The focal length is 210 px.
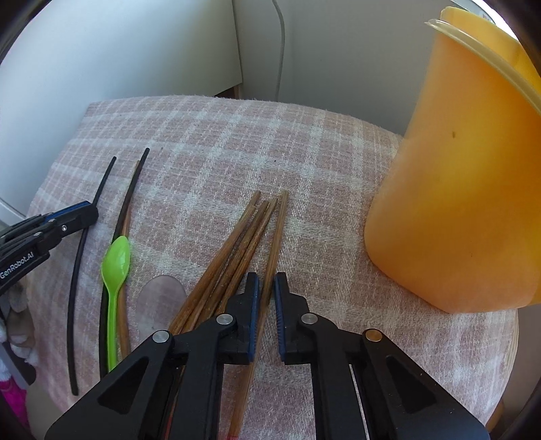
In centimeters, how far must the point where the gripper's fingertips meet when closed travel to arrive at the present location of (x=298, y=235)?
3.6

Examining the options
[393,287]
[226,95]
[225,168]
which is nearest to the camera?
[393,287]

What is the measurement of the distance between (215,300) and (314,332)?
6.8cm

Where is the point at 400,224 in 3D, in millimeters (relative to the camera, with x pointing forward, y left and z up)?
(82, -62, 0)

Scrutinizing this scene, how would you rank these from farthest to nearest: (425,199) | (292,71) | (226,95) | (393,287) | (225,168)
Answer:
1. (226,95)
2. (292,71)
3. (225,168)
4. (393,287)
5. (425,199)

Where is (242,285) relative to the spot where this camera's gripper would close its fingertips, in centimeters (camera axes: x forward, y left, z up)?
(-0.5, 1.6, -0.1)

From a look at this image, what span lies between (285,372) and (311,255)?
0.077m

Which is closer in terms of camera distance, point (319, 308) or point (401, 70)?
point (319, 308)

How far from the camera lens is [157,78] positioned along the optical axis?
29.1 cm

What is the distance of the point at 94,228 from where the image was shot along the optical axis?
14.4cm

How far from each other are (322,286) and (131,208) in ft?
0.523

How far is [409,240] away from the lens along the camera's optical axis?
0.261ft

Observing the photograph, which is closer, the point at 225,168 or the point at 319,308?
the point at 319,308

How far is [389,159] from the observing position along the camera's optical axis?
0.160 meters

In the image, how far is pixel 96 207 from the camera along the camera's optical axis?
14.2 centimetres

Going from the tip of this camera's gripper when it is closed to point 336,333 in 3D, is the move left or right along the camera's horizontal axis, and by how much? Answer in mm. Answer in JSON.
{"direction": "right", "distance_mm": 25}

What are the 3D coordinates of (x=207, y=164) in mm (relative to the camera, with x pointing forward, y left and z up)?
(162, 48, 50)

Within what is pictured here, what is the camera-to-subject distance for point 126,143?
18.2cm

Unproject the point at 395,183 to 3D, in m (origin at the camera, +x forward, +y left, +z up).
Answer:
(0.085, -0.062, 0.020)

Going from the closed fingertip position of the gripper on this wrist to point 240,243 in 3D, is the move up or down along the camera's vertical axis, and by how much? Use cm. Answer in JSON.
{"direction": "up", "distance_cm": 2.5}

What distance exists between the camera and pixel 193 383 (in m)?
0.045

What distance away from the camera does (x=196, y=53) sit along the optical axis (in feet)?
0.989

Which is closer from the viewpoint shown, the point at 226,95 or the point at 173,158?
the point at 173,158

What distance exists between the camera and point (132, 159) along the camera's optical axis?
0.172 metres

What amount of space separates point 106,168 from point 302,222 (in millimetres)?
208

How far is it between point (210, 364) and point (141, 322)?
95mm

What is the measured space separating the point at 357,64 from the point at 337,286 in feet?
0.932
